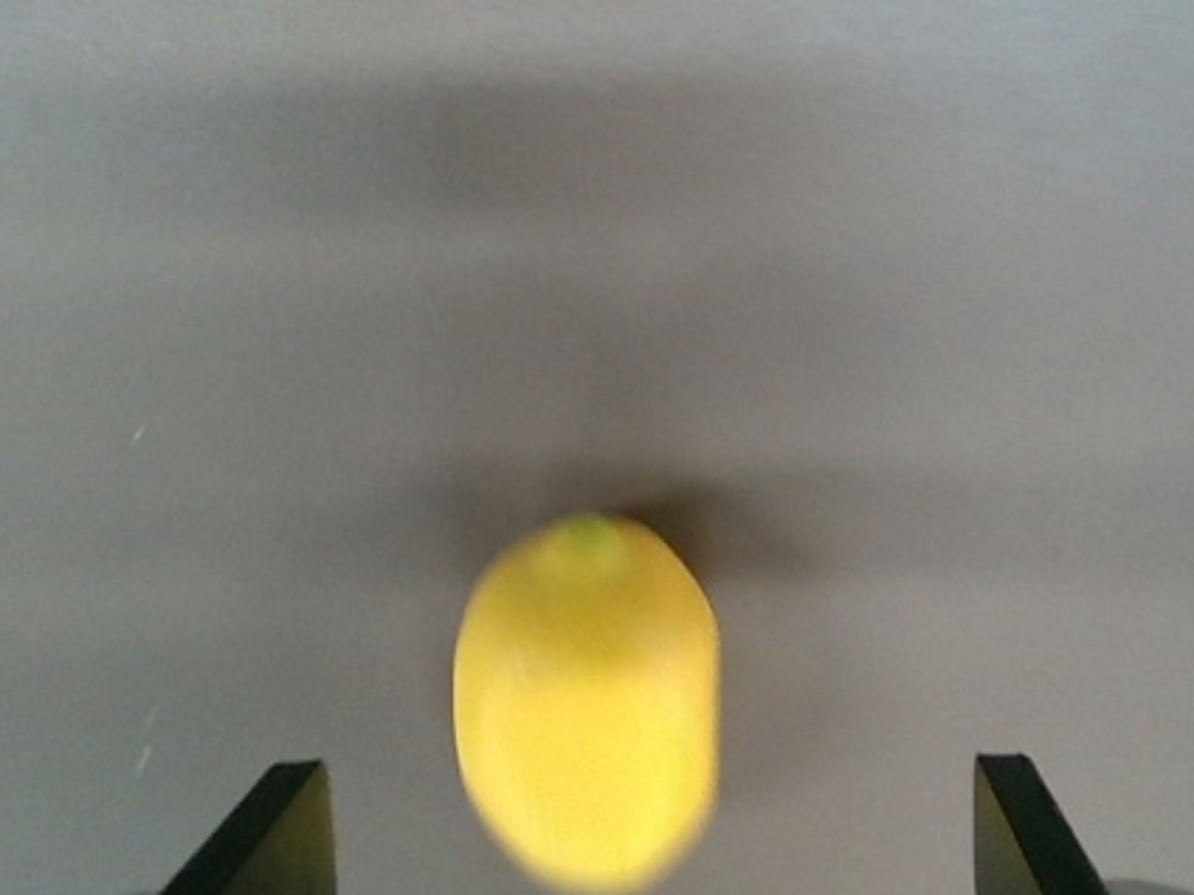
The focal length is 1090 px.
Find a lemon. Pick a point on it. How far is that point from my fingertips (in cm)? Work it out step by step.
Where the fingertips would meet: at (653, 775), depth ≈ 16.4 cm
Lemon: at (654, 800), depth ≈ 23.6 cm
Forward = object depth − fingertip depth = 23.6 − 16.4 = 7.2 cm
Right of the fingertips ≈ -0.4 cm
Down from the fingertips ≈ 3.2 cm
Distance = √(forward² + right² + down²) = √(7.2² + (-0.4)² + 3.2²) = 7.9 cm
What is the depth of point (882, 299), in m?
0.249
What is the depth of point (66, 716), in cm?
29.9
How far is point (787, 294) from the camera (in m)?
0.250
